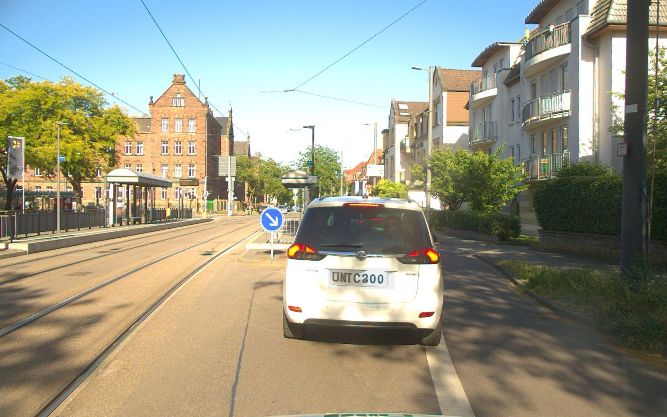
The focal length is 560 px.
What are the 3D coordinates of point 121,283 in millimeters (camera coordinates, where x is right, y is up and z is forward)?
(-4324, -1481, 11123)

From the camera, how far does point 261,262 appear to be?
14492 mm

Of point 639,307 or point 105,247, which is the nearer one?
point 639,307

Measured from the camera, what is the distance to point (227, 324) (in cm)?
730

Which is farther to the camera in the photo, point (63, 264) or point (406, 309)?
point (63, 264)

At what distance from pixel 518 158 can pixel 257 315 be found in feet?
93.7

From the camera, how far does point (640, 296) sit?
746 centimetres

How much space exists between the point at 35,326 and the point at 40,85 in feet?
173

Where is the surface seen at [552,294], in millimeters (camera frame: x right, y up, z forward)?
(3763, -1495, 9878)

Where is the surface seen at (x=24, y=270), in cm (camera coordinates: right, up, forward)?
(-742, -147, 1323)

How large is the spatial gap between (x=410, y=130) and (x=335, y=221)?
6155cm

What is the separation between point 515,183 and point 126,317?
96.3ft

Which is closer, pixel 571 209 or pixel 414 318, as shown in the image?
pixel 414 318

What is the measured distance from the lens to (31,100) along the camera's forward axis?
50.6 m

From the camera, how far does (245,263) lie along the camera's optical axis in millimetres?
14595

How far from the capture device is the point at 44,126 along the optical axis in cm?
5130

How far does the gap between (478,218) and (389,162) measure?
46.3 metres

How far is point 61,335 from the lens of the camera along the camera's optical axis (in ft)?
21.8

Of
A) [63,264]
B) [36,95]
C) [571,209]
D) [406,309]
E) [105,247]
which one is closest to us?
[406,309]

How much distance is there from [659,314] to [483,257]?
11208mm

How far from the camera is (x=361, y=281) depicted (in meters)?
5.90

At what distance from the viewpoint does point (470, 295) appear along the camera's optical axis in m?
10.3

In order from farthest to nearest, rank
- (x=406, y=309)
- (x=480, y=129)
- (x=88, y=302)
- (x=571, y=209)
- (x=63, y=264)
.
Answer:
(x=480, y=129) → (x=571, y=209) → (x=63, y=264) → (x=88, y=302) → (x=406, y=309)
